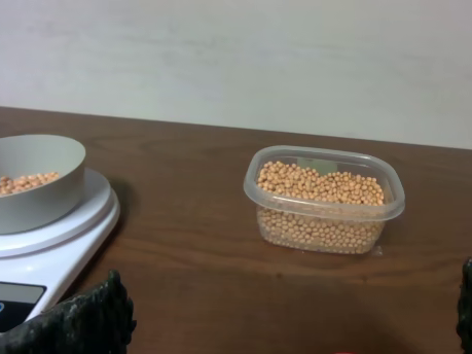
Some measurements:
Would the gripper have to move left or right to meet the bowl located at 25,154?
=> left
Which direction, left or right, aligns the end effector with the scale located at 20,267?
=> left
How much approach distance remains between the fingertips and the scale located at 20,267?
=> 0.148 m
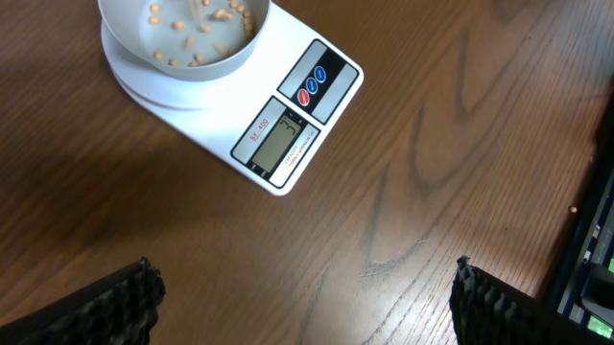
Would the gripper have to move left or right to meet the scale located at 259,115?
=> left
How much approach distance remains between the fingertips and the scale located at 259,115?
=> 0.201 m
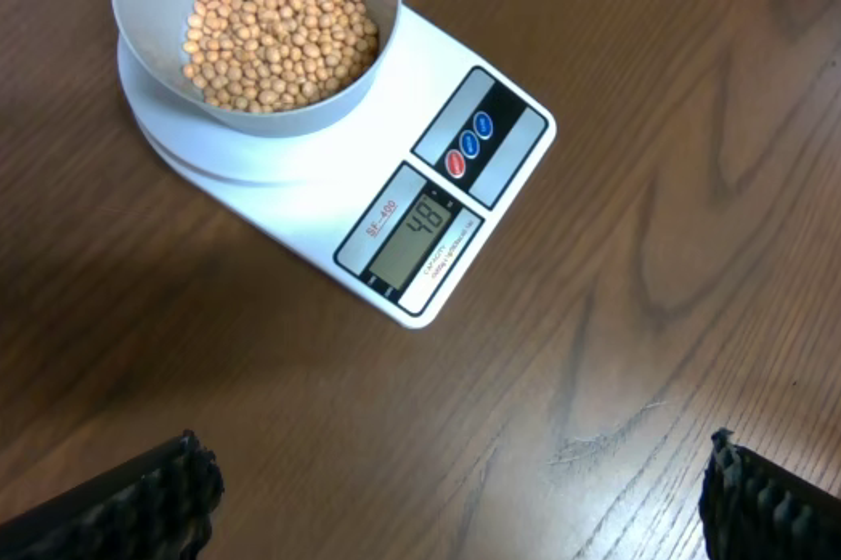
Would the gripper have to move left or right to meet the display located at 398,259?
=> left
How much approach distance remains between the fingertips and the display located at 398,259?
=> 0.184 m
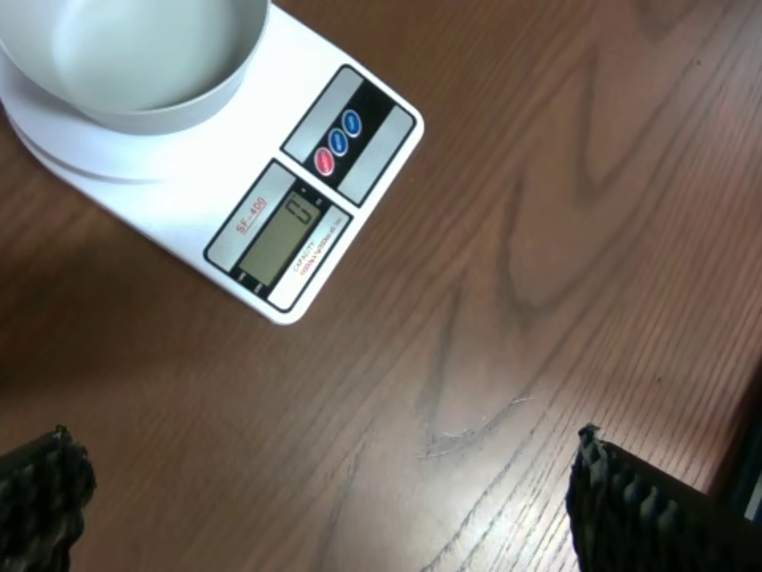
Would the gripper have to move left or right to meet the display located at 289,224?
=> left
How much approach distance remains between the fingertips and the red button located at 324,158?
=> 0.222 m
